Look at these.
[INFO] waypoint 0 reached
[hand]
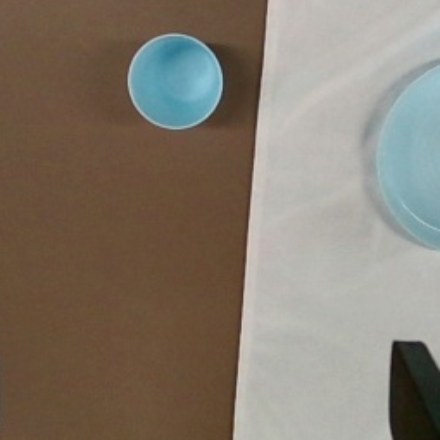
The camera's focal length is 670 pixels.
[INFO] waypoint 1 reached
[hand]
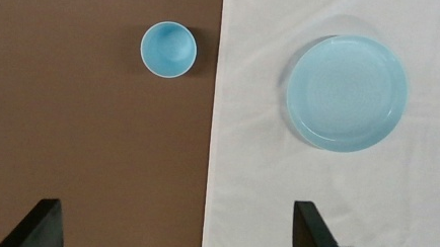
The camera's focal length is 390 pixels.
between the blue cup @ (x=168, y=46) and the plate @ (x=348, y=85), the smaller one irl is the blue cup.
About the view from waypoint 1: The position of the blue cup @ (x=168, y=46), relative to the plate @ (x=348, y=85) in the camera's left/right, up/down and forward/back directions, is 11in to the left, 2in up and 0in forward.
